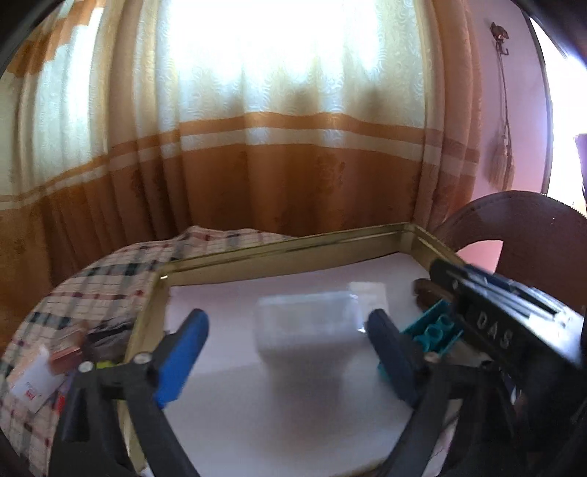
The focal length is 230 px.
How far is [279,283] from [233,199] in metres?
0.336

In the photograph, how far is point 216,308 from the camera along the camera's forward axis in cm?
20.3

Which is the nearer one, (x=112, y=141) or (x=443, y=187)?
(x=443, y=187)

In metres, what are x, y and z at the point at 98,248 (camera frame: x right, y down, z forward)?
(-0.751, -0.012, 0.661)

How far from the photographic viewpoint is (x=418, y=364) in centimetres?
6.6

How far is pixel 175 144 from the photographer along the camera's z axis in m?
0.430

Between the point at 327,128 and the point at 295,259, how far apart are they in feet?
0.873

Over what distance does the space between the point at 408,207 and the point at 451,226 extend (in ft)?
0.339

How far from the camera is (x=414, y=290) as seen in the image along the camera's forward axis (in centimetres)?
19.9

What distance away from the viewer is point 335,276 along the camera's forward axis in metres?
0.239

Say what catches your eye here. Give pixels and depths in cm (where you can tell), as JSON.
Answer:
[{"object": "clear plastic box", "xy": [306, 326]}, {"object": "checked cloth", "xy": [91, 293]}, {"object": "pink box", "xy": [66, 358]}, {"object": "teal block", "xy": [433, 330], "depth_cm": 12.0}, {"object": "white card", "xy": [33, 382]}, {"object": "white-lined gold tin tray", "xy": [278, 252], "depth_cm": 22.7}]

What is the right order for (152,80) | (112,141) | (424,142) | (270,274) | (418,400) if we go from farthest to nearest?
(112,141), (152,80), (424,142), (270,274), (418,400)

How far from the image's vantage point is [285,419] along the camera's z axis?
11.7cm

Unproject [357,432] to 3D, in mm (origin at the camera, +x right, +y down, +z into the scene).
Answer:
(45, 116, 104)

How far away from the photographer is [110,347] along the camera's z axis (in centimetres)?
13.5

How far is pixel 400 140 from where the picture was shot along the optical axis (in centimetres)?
36.4

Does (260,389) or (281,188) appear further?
(281,188)

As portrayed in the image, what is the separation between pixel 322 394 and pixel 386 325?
0.078 meters
